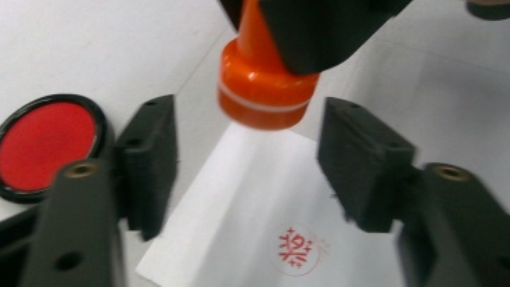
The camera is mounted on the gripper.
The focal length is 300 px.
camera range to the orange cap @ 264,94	7.5 centimeters
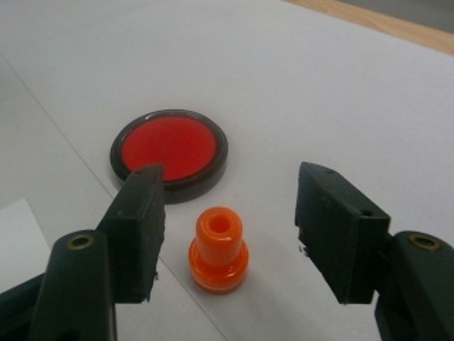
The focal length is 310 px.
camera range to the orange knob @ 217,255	11.8 centimeters
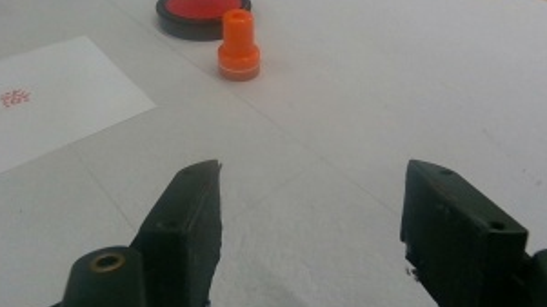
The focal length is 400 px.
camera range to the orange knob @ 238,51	23.2 centimeters
